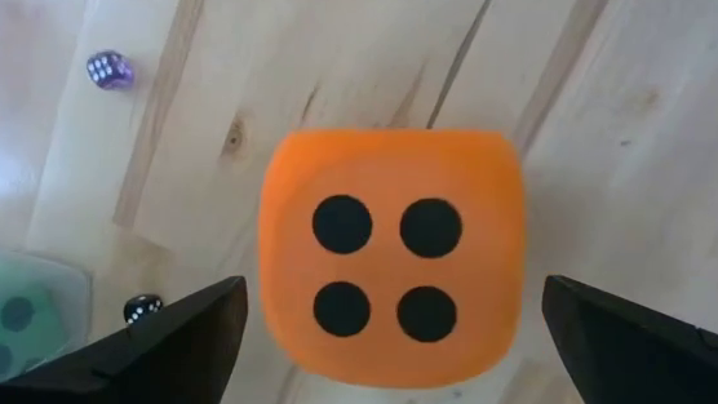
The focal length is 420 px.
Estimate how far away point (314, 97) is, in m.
0.19
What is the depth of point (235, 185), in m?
0.20
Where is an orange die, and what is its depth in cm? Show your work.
Pixel: (391, 216)
Endpoints: (260, 258), (522, 258)
Size in pixels = 522 - 260 = 262 px
Real size ≈ 7.6 cm
Depth = focal length * real size / size in pixels = 420 * 7.6 / 262 = 12.2 cm
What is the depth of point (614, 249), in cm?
18.6
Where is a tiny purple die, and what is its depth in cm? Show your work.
Pixel: (107, 67)
Endpoints: (109, 50), (109, 88)
Size in pixels = 88 - 50 = 38 px
Real size ≈ 1.7 cm
Depth = focal length * real size / size in pixels = 420 * 1.7 / 38 = 18.8 cm
